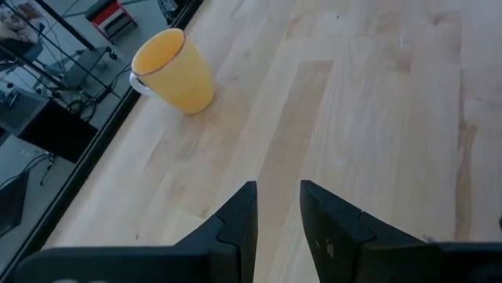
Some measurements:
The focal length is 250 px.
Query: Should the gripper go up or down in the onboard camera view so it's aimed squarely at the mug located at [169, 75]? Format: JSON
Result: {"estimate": "up"}
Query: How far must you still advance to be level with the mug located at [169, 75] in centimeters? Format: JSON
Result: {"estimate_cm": 23.4}
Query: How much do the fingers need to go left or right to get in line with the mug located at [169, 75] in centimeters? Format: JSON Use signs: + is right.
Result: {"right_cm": -11.7}
